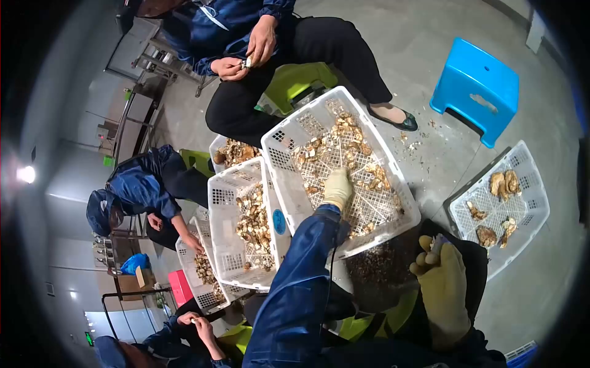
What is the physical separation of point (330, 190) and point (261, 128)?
0.367 m

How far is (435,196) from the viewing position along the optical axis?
64.9cm

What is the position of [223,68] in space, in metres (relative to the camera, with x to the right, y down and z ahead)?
(-0.253, -0.351, 0.463)

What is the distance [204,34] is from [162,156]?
0.742m

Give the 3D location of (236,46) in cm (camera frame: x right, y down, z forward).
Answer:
(-25.1, -49.6, 51.9)

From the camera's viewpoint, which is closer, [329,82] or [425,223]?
[425,223]

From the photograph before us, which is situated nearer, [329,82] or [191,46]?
[191,46]

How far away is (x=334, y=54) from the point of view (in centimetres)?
46.6

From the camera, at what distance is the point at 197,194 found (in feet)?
2.505

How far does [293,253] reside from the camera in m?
0.349

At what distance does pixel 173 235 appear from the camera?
94.2 centimetres

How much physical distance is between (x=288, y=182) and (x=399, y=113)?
0.549 meters

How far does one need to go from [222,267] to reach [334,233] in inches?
23.06

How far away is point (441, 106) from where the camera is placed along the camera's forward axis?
0.633 m

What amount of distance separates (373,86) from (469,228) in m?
0.692

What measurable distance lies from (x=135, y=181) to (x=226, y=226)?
576 mm

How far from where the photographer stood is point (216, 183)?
82.0 cm

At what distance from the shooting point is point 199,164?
1.197 m

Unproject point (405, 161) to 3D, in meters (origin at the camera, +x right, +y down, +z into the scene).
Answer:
(0.434, -0.087, 0.729)

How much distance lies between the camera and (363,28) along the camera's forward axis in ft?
2.804
